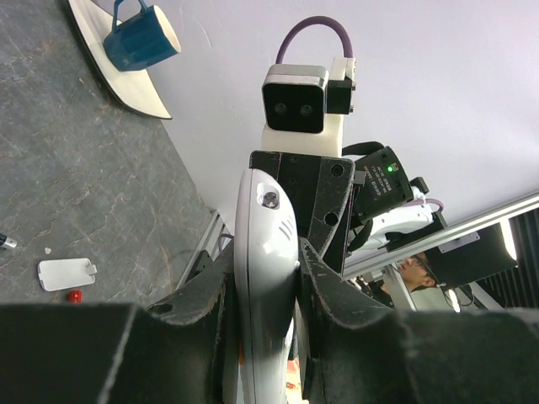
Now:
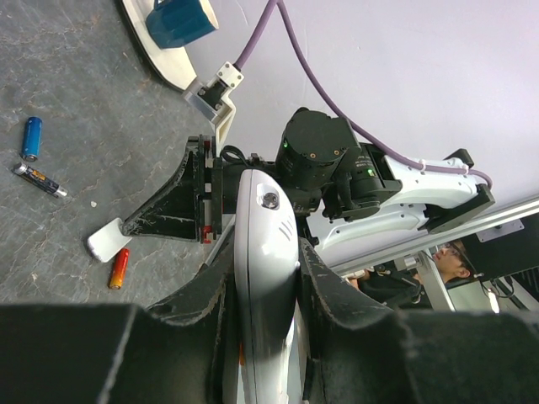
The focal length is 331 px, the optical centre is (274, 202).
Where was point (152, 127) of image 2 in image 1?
[112, 157]
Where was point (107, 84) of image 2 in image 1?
[61, 115]
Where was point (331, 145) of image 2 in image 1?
moved
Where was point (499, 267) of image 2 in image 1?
[460, 276]
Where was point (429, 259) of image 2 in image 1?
[394, 271]
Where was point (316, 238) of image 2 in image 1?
hidden
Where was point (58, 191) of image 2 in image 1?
[6, 243]
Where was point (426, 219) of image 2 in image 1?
[387, 241]
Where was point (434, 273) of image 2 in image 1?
[400, 284]
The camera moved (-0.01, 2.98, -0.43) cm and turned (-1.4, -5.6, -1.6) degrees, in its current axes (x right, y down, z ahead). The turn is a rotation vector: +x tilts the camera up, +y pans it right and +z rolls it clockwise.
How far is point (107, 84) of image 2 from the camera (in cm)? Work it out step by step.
Match in image 1: (61, 115)
Lens distortion: small
Without the rotation = (61, 115) rotated by (1.4, 5.6, 1.6) degrees = (105, 106)
Disparity in y = 106 - 84 = 22 px
Pixels from centre = 106 - 202 = -96 px
Depth = (focal length * move down - pixels from centre * move ahead) / disparity = (331 * 2.98 - (-96) * (-0.43)) / 22 = (986.38 - 41.28) / 22 = 945.1 / 22 = 43.0 cm
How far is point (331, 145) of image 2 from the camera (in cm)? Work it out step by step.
Match in image 1: it moved, so can't triangulate
Estimated depth: about 28.3 cm
